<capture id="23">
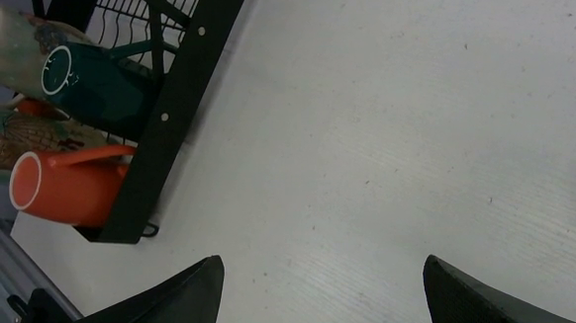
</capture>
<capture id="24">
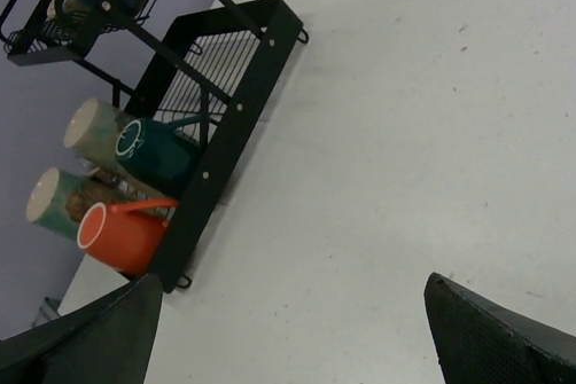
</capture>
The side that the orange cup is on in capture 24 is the left.
